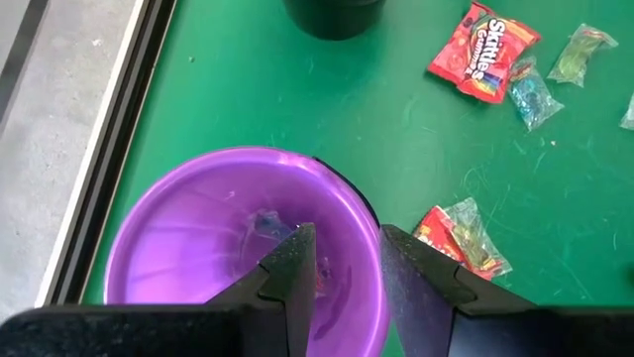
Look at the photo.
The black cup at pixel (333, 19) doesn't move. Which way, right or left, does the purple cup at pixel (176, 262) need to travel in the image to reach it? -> Right.
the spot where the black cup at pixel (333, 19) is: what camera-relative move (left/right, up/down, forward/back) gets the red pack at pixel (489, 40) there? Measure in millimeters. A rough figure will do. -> Left by 155 mm / up by 9 mm / back by 21 mm.
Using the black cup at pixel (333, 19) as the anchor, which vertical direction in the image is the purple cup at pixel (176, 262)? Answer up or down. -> Down.
